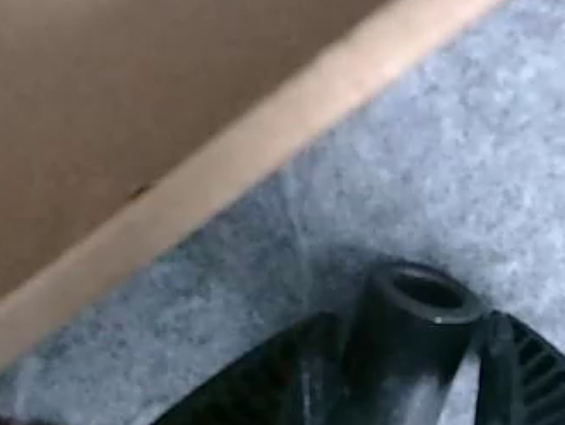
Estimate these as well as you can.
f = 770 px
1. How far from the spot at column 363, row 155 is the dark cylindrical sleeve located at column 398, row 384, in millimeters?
Approximately 35 millimeters
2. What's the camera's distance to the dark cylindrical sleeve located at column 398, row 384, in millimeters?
Approximately 109 millimeters
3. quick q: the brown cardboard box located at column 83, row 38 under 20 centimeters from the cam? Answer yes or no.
Yes
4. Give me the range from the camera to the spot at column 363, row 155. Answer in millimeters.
Approximately 118 millimeters
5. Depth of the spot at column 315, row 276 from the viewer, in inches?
Approximately 5.0 inches
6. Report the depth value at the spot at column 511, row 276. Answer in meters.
Approximately 0.118 meters
